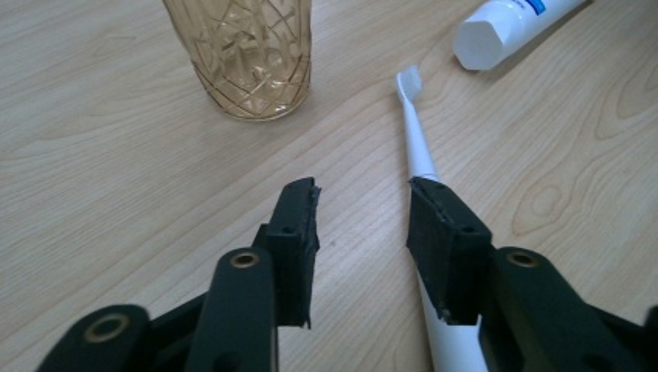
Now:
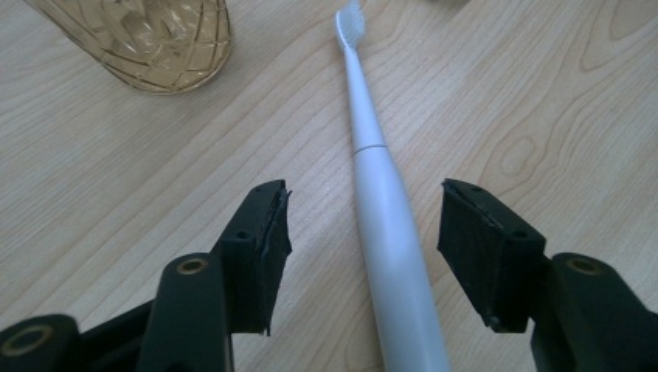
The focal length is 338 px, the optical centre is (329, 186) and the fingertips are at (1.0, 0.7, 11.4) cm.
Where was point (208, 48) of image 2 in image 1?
[294, 88]
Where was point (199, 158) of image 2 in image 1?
[273, 174]
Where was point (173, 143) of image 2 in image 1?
[252, 159]
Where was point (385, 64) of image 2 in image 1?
[433, 117]
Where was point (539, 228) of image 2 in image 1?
[568, 262]
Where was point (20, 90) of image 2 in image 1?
[132, 106]
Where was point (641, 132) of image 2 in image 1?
[652, 191]
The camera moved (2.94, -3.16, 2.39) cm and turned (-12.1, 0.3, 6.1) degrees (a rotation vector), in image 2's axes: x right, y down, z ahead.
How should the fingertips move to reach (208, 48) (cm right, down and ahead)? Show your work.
Match in image 1: (294, 88)
Lens distortion: small
Corrected for the turn = (294, 88) rotated by (12.1, -0.3, -6.1) degrees = (274, 9)
Parallax in x = 274 - 208 = 66 px
Pixels from centre = 274 - 329 = -55 px
Depth = (focal length × move right - pixels from centre × move ahead) / parallax = (338 × 2.94 - (-55) × 2.39) / 66 = (993.72 - (-131.45)) / 66 = 1125.17 / 66 = 17.0 cm
Right of the camera = (x - centre x) × depth / focal length = (208 - 329) × 17.0 / 338 = -6.1 cm
Down from the camera = (y - centre y) × depth / focal length = (48 - 186) × 17.0 / 338 = -6.9 cm
From the fingertips = (right, down, depth) - fingertips = (-6.1, -6.9, 17.0) - (1.0, 0.7, 11.4) = (-7.1, -7.6, 5.6) cm
Would the fingertips close on that exact spot? no
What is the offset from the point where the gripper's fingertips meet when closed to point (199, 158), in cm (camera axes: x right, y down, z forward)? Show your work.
Match in image 1: (273, 174)
Lens distortion: small
Corrected for the turn = (273, 174) rotated by (12.1, -0.3, -6.1) degrees = (265, 107)
Parallax in x = 265 - 199 = 66 px
Pixels from centre = 265 - 329 = -64 px
Depth = (focal length × move right - pixels from centre × move ahead) / parallax = (338 × 2.94 - (-64) × 2.39) / 66 = (993.72 - (-152.96)) / 66 = 1146.68 / 66 = 17.4 cm
Right of the camera = (x - centre x) × depth / focal length = (199 - 329) × 17.4 / 338 = -6.7 cm
Down from the camera = (y - centre y) × depth / focal length = (158 - 186) × 17.4 / 338 = -1.4 cm
From the fingertips = (right, down, depth) - fingertips = (-6.7, -1.4, 17.4) - (1.0, 0.7, 11.4) = (-7.7, -2.1, 6.0) cm
Would the fingertips close on that exact spot? no
